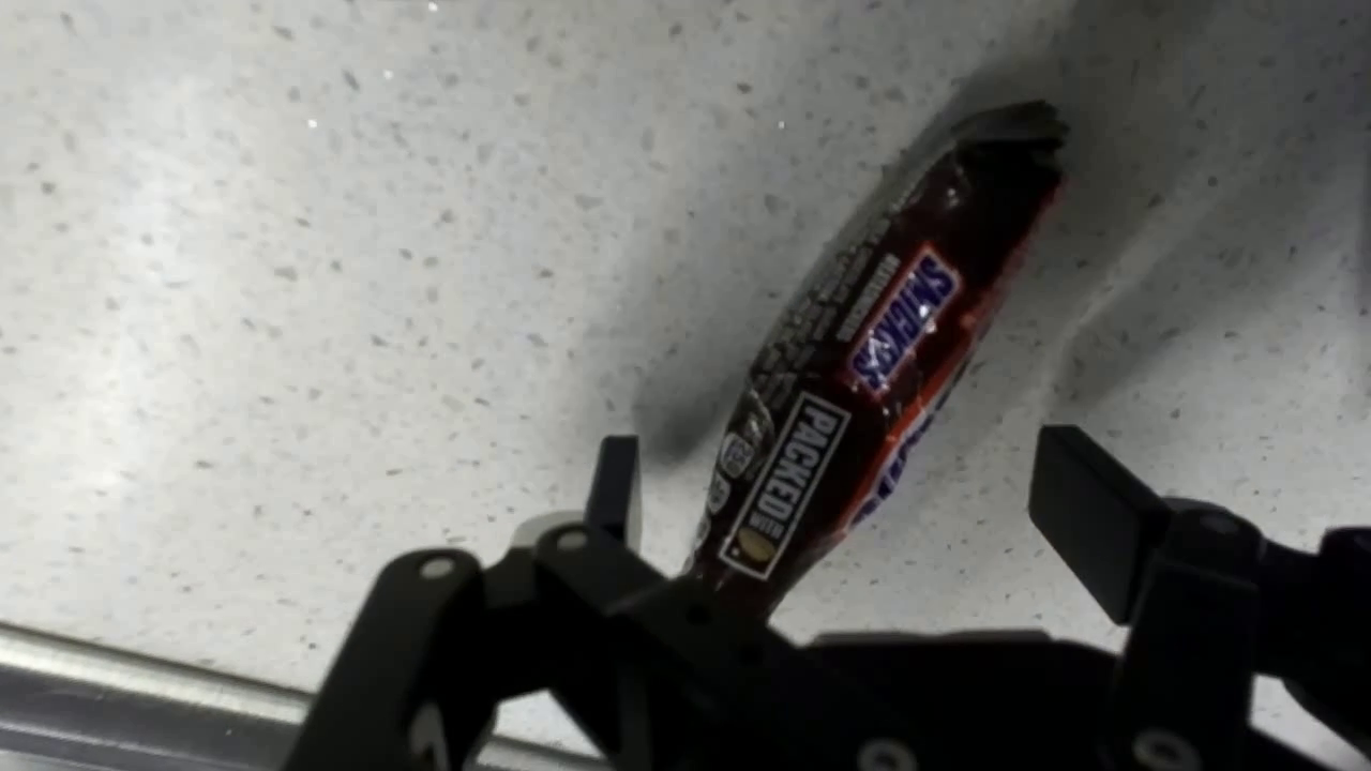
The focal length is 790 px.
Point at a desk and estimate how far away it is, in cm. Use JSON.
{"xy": [268, 320], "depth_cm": 13.8}
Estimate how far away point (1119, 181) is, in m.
0.14
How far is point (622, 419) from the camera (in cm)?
15.6
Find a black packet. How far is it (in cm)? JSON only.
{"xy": [846, 380], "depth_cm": 13.2}
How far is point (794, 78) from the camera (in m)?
0.13
